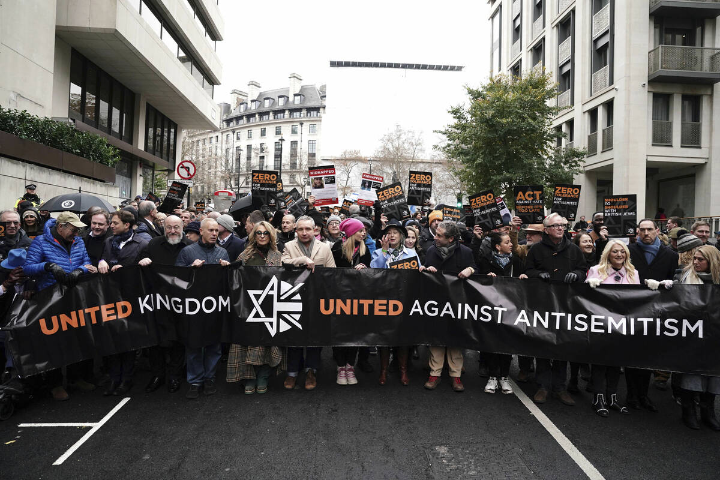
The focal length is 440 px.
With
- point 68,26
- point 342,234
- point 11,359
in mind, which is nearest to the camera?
point 11,359

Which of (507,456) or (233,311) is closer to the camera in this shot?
(507,456)

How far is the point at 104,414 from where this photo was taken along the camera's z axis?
445 cm

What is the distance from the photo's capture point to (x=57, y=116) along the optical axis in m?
16.9

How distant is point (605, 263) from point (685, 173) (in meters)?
22.5

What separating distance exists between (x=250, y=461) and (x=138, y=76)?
21.8 m

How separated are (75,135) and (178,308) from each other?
446 inches

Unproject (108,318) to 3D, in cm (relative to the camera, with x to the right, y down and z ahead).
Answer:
(-277, 87, 487)

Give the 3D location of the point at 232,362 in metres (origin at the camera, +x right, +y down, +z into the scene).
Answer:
(-1.45, 1.39, 5.04)

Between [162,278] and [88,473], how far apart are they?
213cm

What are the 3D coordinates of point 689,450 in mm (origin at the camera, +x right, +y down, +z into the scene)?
(2865, 1836, 3852)

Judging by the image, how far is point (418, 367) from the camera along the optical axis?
6.15 m

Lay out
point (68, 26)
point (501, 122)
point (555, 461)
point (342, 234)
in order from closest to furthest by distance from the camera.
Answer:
point (555, 461) < point (342, 234) < point (68, 26) < point (501, 122)

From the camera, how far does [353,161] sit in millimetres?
58406

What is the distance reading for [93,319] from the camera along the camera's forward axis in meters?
4.81

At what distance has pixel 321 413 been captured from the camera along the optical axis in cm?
452

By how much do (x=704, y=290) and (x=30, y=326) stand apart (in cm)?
681

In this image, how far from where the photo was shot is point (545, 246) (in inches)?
217

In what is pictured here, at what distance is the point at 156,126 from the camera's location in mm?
26062

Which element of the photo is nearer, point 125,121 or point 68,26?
point 68,26

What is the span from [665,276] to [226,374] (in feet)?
18.7

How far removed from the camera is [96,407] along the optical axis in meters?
4.63

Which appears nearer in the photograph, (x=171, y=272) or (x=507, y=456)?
(x=507, y=456)
